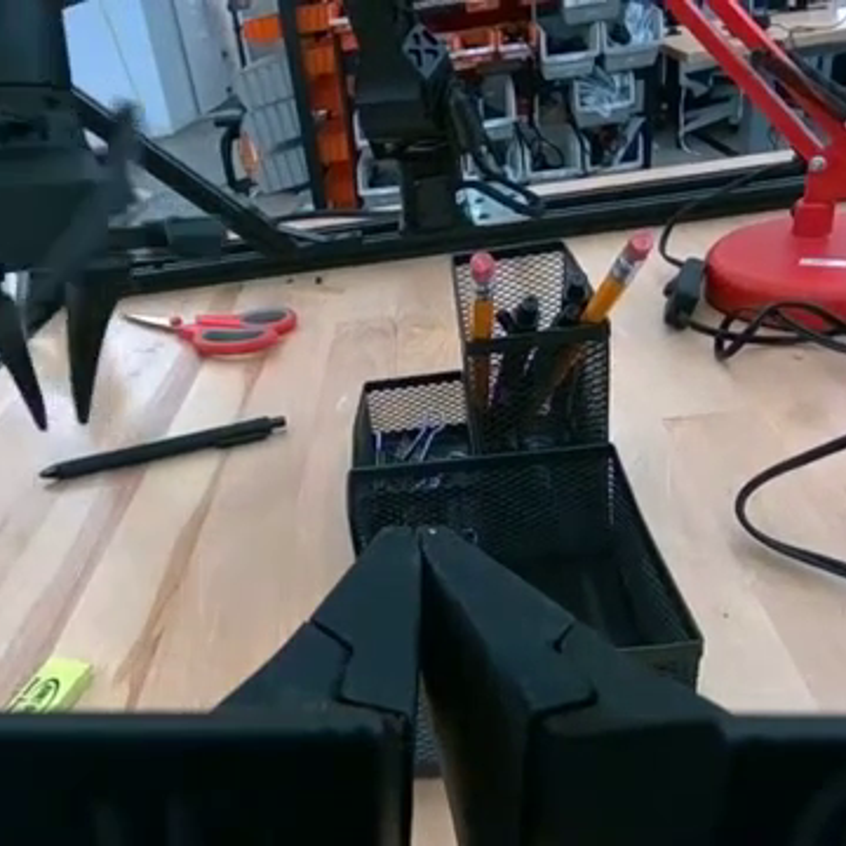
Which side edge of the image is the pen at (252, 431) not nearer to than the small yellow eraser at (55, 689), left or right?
left
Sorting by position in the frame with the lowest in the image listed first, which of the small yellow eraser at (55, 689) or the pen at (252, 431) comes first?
the small yellow eraser
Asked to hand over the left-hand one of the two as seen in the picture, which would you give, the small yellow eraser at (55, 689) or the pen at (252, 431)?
the small yellow eraser
